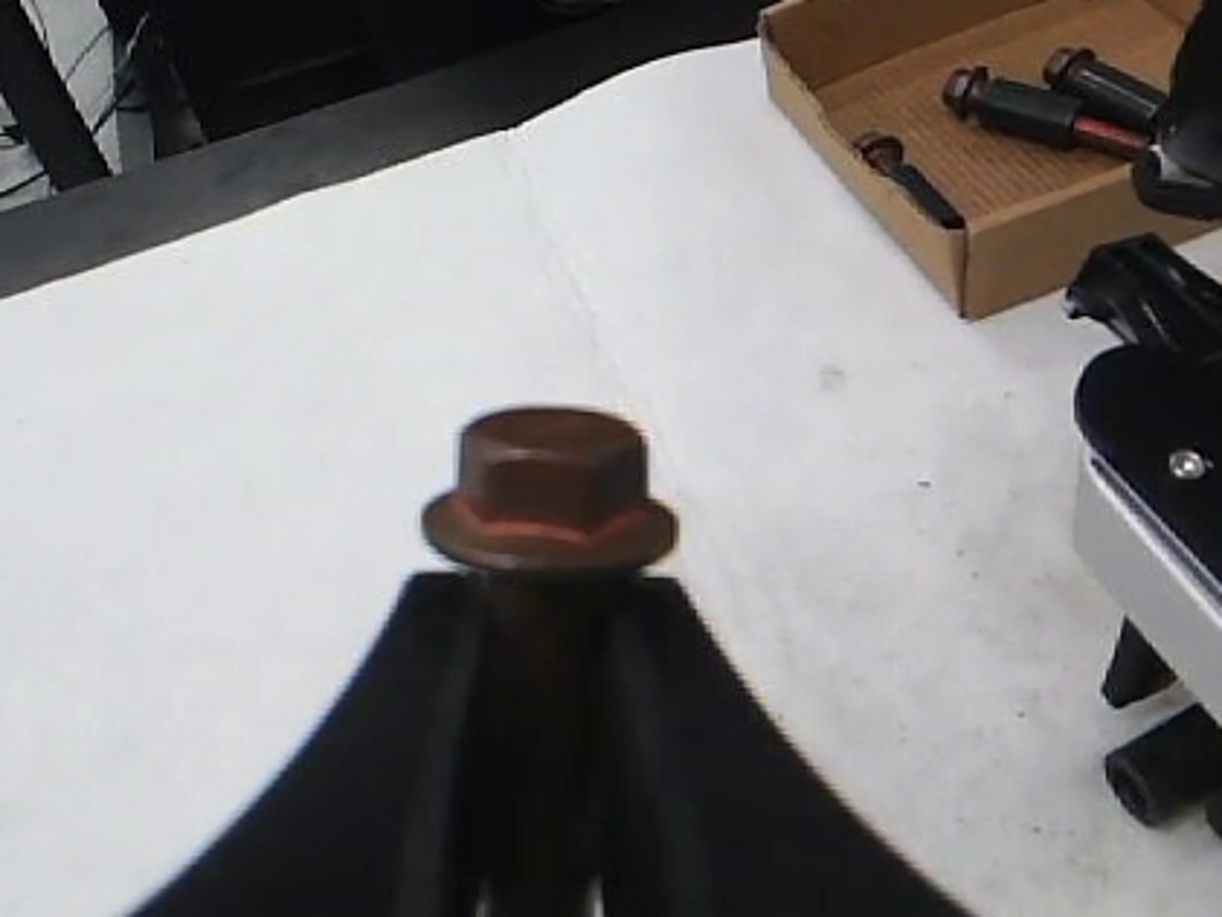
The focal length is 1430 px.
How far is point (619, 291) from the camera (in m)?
0.500
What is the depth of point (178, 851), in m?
0.373
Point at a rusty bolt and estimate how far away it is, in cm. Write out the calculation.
Position in the image: (552, 497)
Opposite edges: (448, 493), (648, 493)
Size in pixels = 648 − 448 = 200 px
True size ≈ 1.6 cm
Depth = focal length × true size / size in pixels = 1430 × 1.6 / 200 = 11.4 cm
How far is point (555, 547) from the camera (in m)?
0.107
